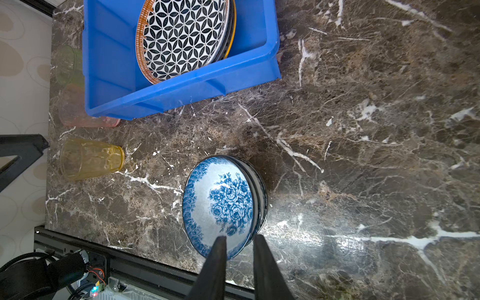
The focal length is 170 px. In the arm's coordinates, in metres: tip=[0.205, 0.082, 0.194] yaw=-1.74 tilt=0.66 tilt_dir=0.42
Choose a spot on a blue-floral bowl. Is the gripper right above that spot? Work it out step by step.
Blue-floral bowl: at (222, 206)
Where the gripper would land: (285, 190)
Offset right in the picture ≈ -0.087 m
Offset up in the picture ≈ -0.020 m
Picture right, in the arm's axes = (cos(yaw), sin(yaw)) = (cos(-1.74), sin(-1.74)) = (-0.168, -0.986)
Picture up, in the arm's axes = (-sin(yaw), cos(yaw)) = (0.986, -0.168)
Move = offset right × picture right + offset up × picture up = -0.087 × (-0.168, -0.986) + (-0.020) × (0.986, -0.168) = (-0.005, 0.089) m
New position = tip + move = (0.205, 0.082) + (-0.005, 0.089) = (0.200, 0.171) m
Distance to move = √((-0.005)² + 0.089²) = 0.089 m
Lined up (within 0.02 m)? 0.089 ≥ 0.02, so no
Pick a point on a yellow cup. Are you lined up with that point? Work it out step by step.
Yellow cup: at (89, 158)
Where the gripper would land: (285, 190)
Offset right in the picture ≈ -0.372 m
Offset up in the picture ≈ 0.051 m
Picture right, in the arm's axes = (cos(yaw), sin(yaw)) = (cos(-1.74), sin(-1.74)) = (-0.168, -0.986)
Picture up, in the arm's axes = (-sin(yaw), cos(yaw)) = (0.986, -0.168)
Move = offset right × picture right + offset up × picture up = -0.372 × (-0.168, -0.986) + 0.051 × (0.986, -0.168) = (0.113, 0.358) m
New position = tip + move = (0.205, 0.082) + (0.113, 0.358) = (0.318, 0.440) m
Distance to move = √(0.113² + 0.358²) = 0.375 m
Lined up (within 0.02 m)? 0.375 ≥ 0.02, so no
